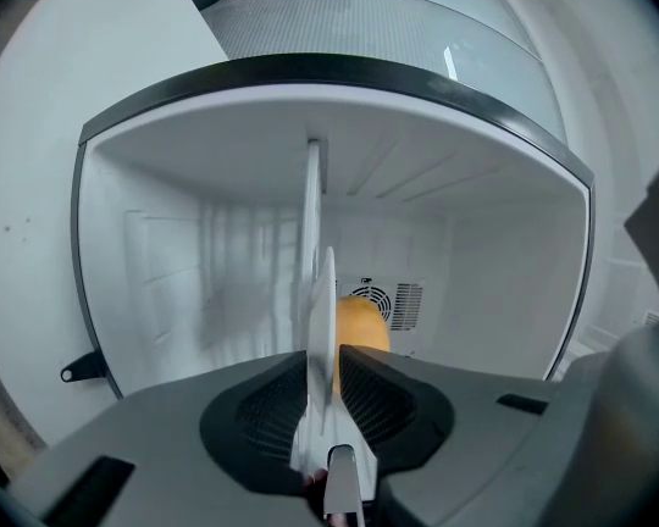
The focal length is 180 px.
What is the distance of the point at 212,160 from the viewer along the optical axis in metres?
0.112

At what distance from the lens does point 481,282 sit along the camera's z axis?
204mm

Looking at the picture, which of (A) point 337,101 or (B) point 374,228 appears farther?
(B) point 374,228

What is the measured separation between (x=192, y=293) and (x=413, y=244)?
0.325 m

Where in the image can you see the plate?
(319, 299)

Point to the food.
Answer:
[361, 326]

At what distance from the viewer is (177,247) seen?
174 millimetres

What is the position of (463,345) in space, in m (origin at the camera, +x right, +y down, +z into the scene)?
(0.195, 0.122, 0.225)

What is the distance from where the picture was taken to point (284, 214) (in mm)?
257

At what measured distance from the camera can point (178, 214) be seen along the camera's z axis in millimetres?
168

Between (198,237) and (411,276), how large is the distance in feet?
1.047

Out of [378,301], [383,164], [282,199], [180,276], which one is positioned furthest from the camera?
[378,301]

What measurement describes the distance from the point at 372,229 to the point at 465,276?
15.6 cm

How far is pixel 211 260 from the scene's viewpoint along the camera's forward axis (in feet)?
0.784

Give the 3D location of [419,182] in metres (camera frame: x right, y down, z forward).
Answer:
(0.080, -0.072, 0.146)

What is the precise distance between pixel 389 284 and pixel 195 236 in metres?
0.289

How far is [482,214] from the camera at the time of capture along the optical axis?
193mm

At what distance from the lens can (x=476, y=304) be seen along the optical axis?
0.210m

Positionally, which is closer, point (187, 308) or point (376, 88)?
point (376, 88)
